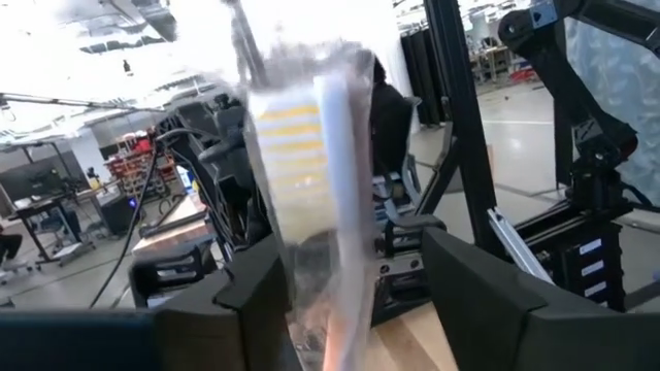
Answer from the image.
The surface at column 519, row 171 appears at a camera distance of 122.2 inches.
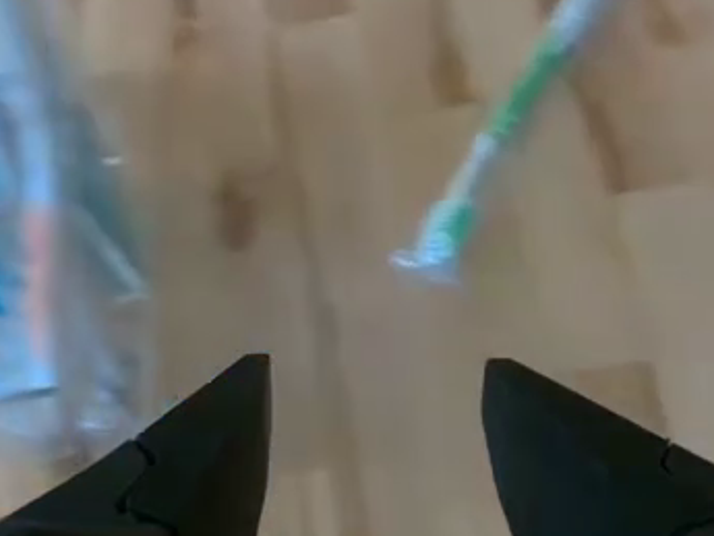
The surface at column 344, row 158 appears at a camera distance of 11.6 inches.
